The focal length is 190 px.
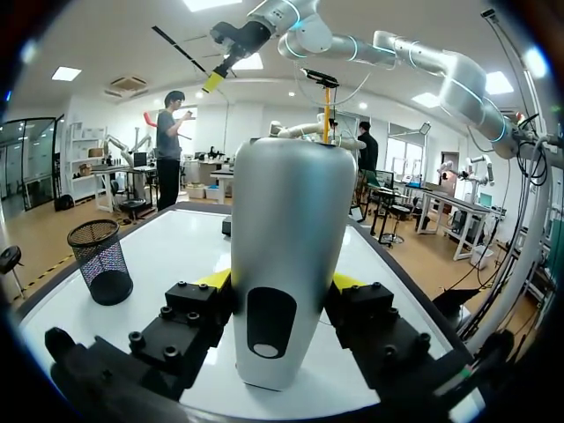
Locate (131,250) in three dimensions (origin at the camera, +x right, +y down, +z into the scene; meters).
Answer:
(-0.301, 0.090, 0.276)

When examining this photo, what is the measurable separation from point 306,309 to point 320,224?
0.045 metres

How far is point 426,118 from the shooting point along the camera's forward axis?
343.6 centimetres

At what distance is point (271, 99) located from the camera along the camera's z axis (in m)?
4.398

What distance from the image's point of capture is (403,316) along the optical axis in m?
0.187

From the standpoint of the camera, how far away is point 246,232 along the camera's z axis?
0.253 ft

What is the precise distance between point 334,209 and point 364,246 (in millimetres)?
402

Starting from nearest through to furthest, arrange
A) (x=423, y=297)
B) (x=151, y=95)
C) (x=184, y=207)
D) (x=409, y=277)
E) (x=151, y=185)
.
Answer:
(x=423, y=297) → (x=409, y=277) → (x=184, y=207) → (x=151, y=185) → (x=151, y=95)

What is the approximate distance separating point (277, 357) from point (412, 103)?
15.964ft

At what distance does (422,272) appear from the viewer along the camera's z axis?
1.497 m

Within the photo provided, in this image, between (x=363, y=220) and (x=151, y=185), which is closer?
(x=363, y=220)

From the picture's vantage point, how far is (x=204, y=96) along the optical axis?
4007 mm

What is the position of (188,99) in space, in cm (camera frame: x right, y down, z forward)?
(-257.6, -293.4, 404.4)

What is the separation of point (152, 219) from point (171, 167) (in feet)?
5.796

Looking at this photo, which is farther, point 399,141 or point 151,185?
point 399,141

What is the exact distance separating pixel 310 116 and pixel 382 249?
512.6cm

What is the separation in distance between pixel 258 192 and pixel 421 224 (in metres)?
3.474

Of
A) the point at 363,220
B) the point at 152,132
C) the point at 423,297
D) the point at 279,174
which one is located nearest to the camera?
the point at 279,174

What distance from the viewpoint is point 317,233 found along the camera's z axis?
7.4cm

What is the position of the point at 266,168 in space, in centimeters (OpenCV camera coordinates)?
(-0.6, -1.4, 7.0)

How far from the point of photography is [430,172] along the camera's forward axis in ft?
14.995

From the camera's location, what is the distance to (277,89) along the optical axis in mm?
3728

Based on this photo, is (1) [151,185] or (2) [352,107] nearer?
(1) [151,185]
